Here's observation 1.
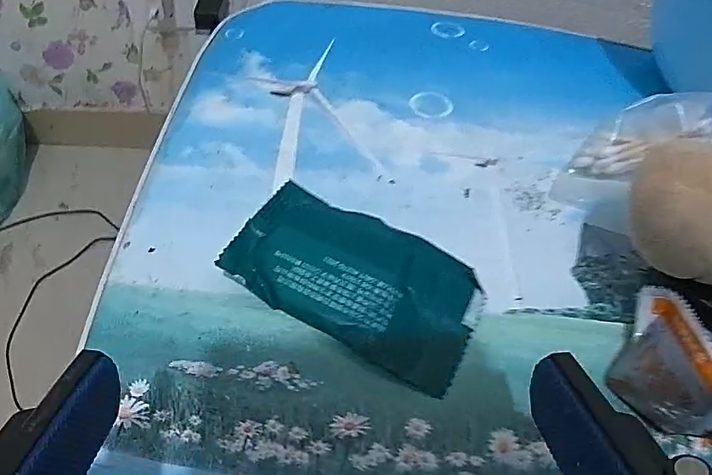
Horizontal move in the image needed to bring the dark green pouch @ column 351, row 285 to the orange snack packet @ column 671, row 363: right.
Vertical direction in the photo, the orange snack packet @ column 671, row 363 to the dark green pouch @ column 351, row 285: up.
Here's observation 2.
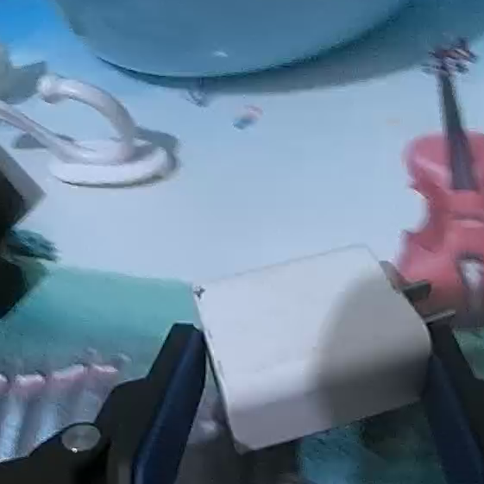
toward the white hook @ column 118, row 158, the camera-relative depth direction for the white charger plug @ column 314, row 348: farther
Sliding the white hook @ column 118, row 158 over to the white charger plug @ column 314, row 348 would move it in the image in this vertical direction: down.
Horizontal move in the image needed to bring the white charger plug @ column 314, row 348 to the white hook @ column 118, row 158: left.
